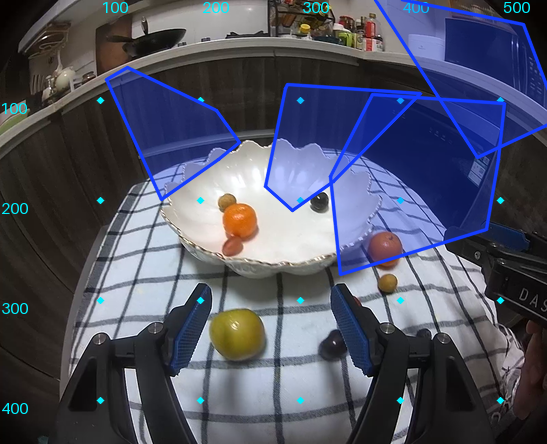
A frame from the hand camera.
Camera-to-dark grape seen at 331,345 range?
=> I'd say 156mm.
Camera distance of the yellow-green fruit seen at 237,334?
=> That's 145mm.
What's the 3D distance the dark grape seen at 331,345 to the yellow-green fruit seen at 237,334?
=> approx 80mm
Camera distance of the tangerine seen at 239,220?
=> That's 251mm.
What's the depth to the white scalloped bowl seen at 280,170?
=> Somewhere near 365mm.
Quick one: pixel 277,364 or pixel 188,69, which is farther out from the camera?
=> That's pixel 188,69.
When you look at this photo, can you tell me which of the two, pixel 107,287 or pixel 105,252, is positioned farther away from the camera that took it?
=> Pixel 105,252 is the farther one.
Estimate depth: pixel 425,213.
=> Close to 306mm.
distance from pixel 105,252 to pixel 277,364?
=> approx 286mm
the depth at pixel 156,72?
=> That's 503mm.
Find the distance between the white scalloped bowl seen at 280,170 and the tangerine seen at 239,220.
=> I'd say 158mm.
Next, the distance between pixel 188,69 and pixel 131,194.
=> They're about 531mm apart.
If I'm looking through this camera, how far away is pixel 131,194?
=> Approximately 353mm.
